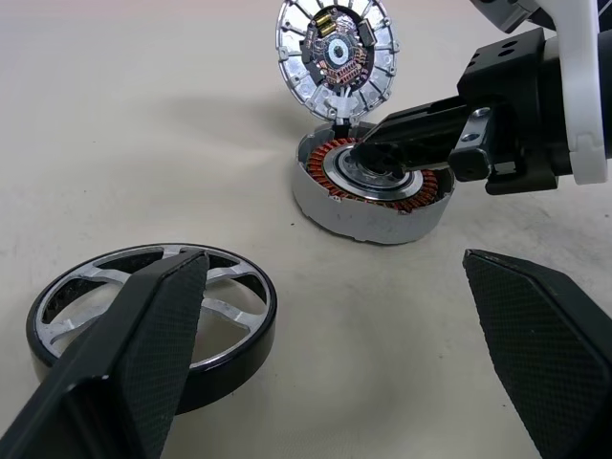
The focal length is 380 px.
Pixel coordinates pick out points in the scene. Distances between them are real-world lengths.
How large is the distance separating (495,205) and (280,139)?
0.16m

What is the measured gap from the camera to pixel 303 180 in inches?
8.16

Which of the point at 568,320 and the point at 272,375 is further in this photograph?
the point at 272,375

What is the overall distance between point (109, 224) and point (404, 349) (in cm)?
15.9

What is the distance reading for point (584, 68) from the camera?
0.12 metres

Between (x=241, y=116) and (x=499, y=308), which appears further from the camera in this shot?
(x=241, y=116)

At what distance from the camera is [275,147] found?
0.27 meters

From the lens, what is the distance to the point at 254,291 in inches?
6.53

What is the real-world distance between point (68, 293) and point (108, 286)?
0.90 inches

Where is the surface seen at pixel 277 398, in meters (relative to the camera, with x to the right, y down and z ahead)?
(-0.010, 0.062, 0.138)

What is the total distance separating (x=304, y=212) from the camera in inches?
8.47

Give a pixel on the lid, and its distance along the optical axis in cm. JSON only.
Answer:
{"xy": [337, 58], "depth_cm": 24.1}

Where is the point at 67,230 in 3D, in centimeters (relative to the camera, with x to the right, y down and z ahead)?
(-12.0, -0.1, 18.9)

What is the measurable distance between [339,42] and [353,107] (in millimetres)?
42

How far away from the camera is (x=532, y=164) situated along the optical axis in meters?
0.15

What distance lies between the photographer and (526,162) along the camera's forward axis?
0.15 m

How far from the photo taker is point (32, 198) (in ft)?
0.66

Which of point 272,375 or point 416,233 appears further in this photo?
point 416,233

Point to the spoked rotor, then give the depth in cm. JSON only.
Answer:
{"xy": [251, 361], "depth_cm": 12.9}

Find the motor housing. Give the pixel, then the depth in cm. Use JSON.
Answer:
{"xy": [371, 191], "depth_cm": 20.0}
